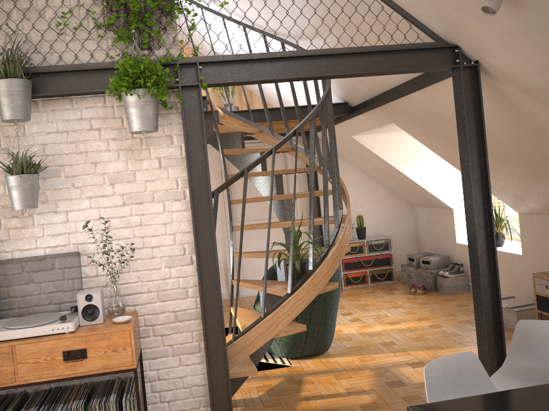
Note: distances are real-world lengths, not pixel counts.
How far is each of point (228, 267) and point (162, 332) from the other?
4786 mm

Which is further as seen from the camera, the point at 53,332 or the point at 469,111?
the point at 469,111

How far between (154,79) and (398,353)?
3446 millimetres

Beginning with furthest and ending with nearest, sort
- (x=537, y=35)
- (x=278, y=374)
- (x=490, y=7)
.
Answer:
(x=278, y=374)
(x=537, y=35)
(x=490, y=7)

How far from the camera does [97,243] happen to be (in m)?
3.36

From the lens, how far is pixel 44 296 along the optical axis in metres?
3.42

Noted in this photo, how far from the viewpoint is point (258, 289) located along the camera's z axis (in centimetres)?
441

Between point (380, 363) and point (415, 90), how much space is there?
94.6 inches

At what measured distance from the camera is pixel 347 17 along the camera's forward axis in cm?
436

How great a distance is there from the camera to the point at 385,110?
5.74m

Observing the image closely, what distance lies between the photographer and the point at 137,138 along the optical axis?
3.52 m

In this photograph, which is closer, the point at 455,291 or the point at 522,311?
the point at 522,311

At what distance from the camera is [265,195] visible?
17.2ft

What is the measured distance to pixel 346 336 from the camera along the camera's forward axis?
589cm

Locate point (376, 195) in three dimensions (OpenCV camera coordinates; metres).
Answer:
(1.61, -0.16, 8.78)

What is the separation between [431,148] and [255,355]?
119 inches

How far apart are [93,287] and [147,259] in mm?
379

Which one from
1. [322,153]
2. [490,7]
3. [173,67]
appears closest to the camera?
[490,7]

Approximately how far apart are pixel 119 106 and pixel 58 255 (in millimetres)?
1011

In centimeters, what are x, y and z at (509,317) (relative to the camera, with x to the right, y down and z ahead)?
(234, 112, 564)

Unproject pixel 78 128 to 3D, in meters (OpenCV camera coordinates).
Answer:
(-1.23, -0.49, 3.45)

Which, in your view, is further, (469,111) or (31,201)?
(469,111)

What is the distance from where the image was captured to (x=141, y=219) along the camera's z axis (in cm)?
354
